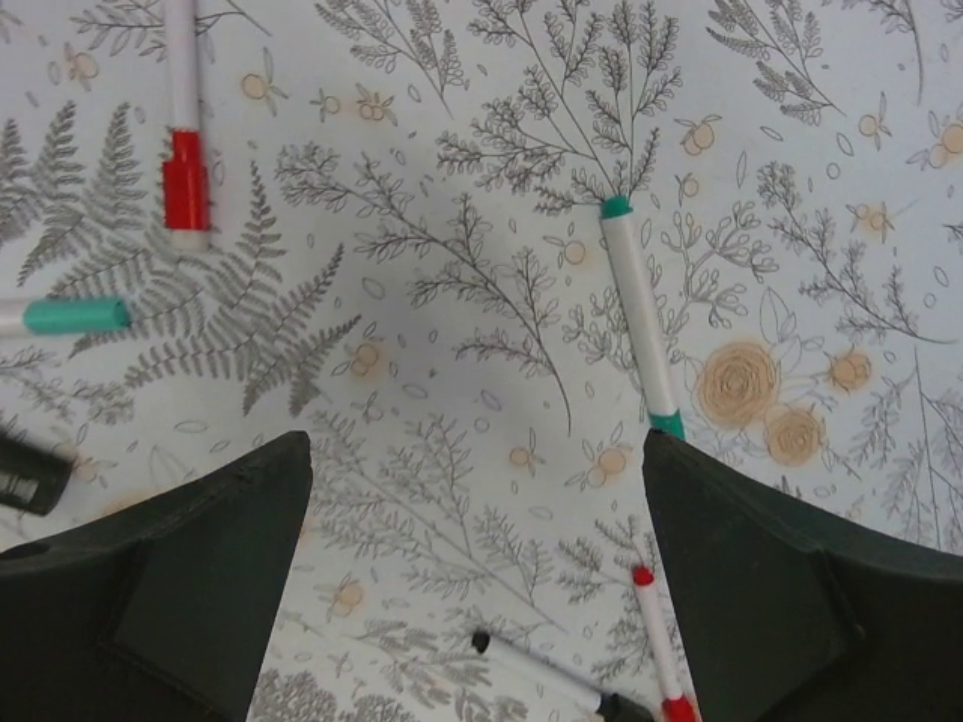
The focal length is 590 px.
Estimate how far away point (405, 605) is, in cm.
26.6
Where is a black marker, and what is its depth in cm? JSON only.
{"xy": [35, 474], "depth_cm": 22.0}
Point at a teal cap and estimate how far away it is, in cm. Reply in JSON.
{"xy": [51, 316], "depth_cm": 21.0}
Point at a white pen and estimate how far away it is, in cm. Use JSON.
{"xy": [626, 254], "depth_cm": 23.6}
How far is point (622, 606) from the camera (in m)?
0.281
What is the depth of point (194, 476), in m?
0.240
